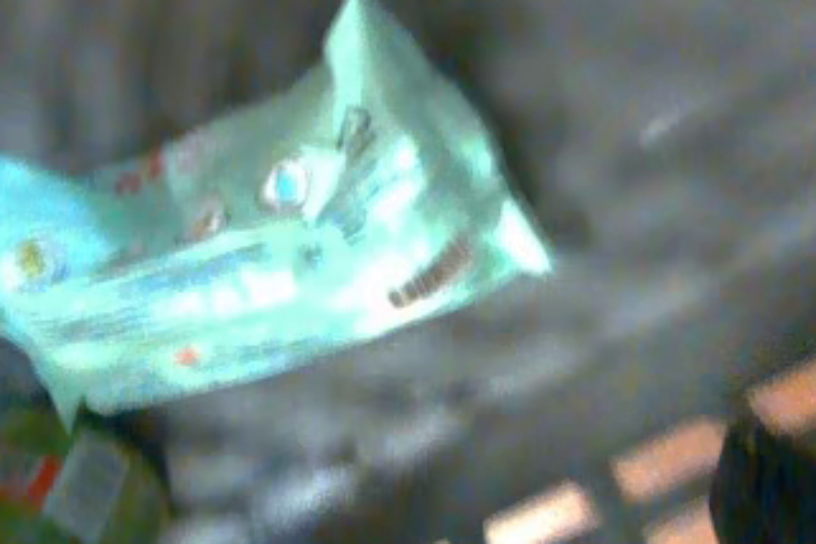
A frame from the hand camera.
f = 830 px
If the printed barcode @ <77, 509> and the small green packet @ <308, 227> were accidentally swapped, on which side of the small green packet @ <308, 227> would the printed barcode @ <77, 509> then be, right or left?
Right.
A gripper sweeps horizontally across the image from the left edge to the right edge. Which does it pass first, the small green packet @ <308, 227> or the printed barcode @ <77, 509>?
The printed barcode.
